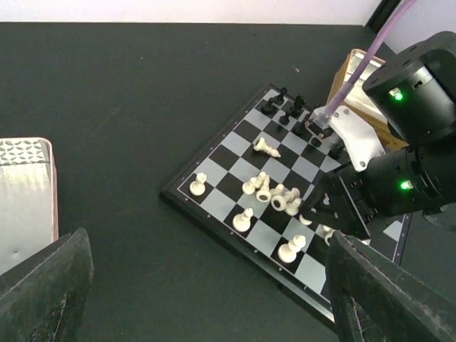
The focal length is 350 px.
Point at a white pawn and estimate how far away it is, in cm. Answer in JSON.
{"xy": [241, 220], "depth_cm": 38.3}
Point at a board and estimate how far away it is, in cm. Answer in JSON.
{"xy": [229, 162], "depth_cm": 44.3}
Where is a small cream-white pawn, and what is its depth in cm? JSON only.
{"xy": [288, 251], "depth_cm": 37.1}
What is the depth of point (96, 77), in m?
0.51
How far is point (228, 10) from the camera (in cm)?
70.0
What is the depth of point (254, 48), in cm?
65.8
